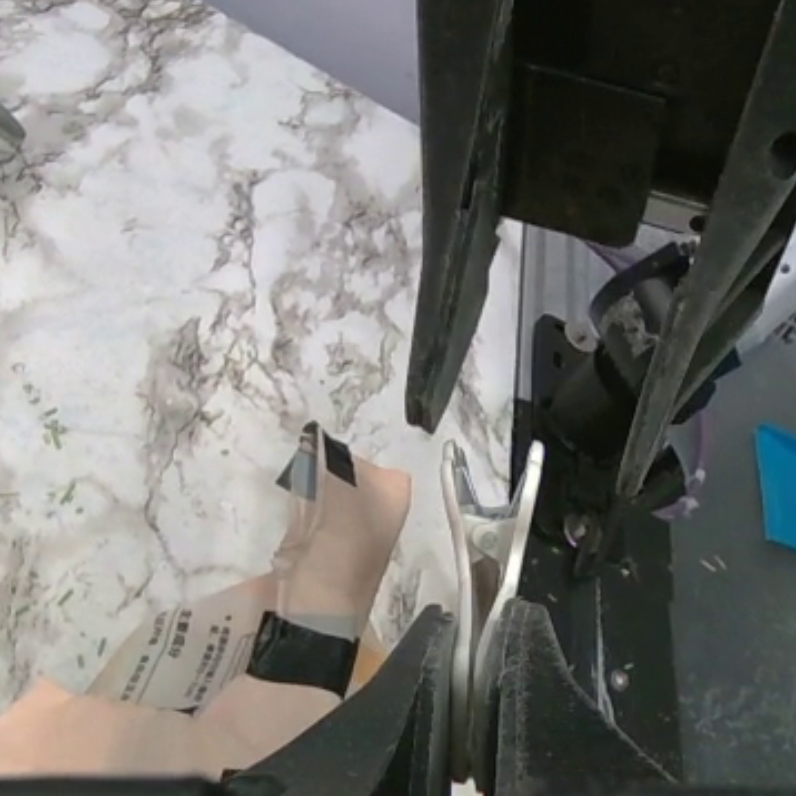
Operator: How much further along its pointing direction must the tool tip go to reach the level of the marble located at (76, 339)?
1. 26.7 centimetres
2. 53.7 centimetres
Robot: 1
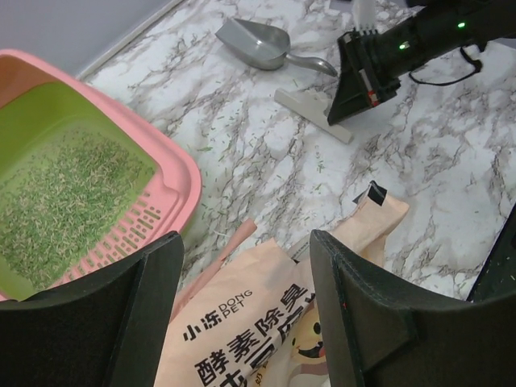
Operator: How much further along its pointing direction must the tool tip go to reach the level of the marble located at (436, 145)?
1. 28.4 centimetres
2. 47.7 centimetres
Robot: 1
